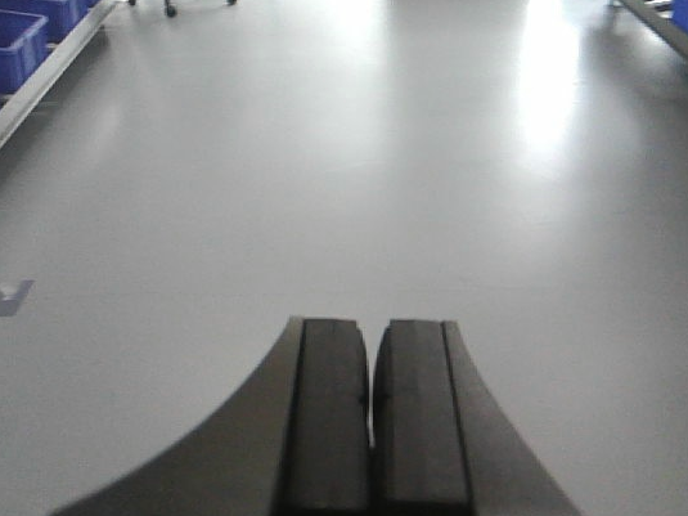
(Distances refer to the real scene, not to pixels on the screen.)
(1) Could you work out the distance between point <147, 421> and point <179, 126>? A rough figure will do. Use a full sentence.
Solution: The actual distance between point <147, 421> and point <179, 126> is close to 4 ft.
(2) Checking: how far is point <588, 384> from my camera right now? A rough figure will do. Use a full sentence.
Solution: Point <588, 384> sits 4 ft from the camera.
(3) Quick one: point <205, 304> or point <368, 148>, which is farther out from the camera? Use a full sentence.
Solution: Of point <368, 148> and point <205, 304>, the one with the larger depth is point <368, 148>.
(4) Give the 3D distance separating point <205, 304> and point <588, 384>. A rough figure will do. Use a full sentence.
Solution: Point <205, 304> and point <588, 384> sit about 3 ft from each other.
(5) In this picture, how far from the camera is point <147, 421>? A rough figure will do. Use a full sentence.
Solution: Relative to the camera, point <147, 421> sits at a depth of 4 ft.
